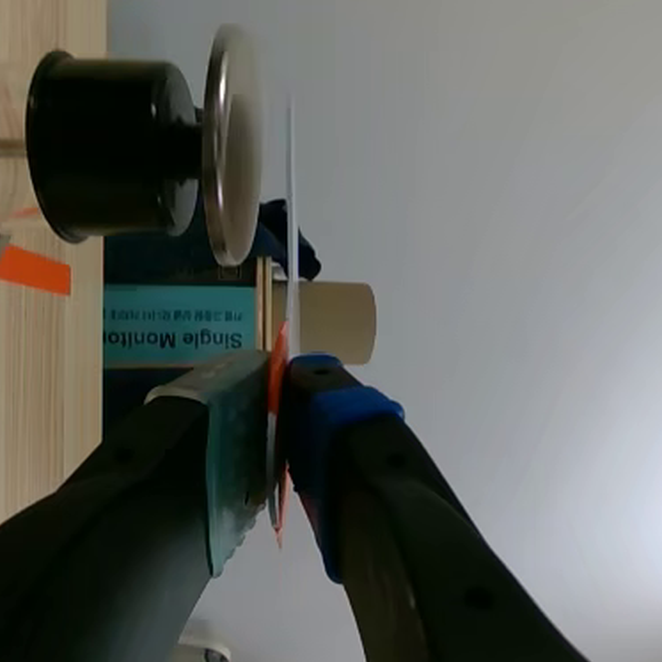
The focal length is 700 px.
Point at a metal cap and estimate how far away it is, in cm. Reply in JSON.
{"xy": [233, 141], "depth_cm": 13.3}
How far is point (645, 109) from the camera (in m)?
0.917
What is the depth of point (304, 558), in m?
1.801
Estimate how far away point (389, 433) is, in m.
0.099
